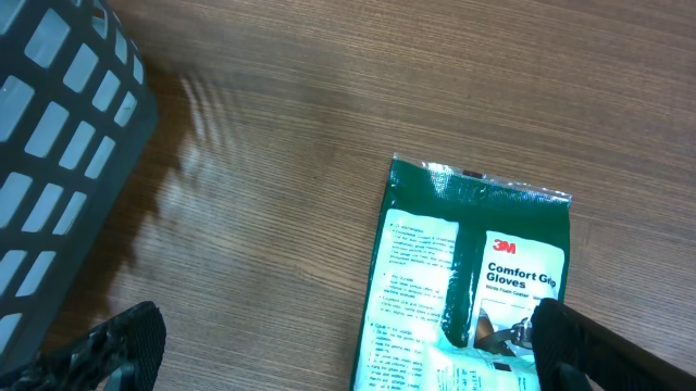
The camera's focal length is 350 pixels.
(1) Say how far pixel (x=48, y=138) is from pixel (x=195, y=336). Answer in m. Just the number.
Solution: 0.149
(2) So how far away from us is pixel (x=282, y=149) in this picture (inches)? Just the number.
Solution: 10.8
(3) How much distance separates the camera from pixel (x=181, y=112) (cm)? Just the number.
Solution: 27.8
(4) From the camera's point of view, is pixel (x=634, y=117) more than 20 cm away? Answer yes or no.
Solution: Yes
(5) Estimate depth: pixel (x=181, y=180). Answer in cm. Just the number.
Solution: 26.6
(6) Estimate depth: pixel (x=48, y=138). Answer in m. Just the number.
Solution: 0.183
